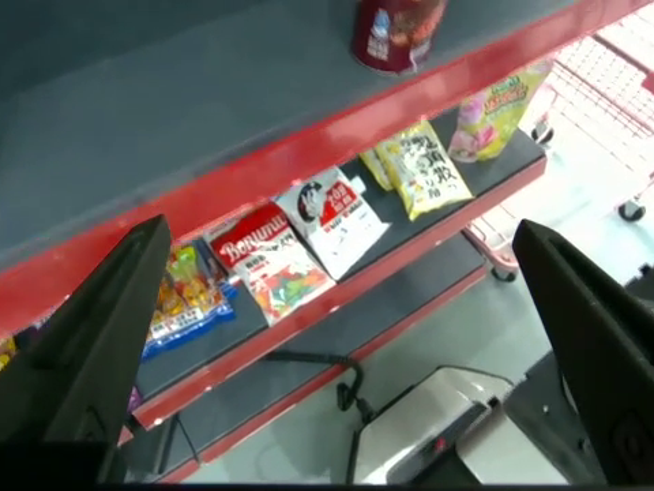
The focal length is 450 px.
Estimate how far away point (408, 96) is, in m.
0.359
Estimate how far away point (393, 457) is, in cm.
90.2
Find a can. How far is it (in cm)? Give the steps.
Pixel: (395, 22)
Opposite edges: (354, 36), (432, 36)
Span in pixels = 432 - 354 = 78 px
True span ≈ 5.9 cm
Distance from the camera = focal length * true span / span in pixels = 450 * 5.9 / 78 = 34.0 cm
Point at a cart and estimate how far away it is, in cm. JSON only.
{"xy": [641, 90], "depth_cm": 71.1}
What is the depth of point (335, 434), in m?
1.114
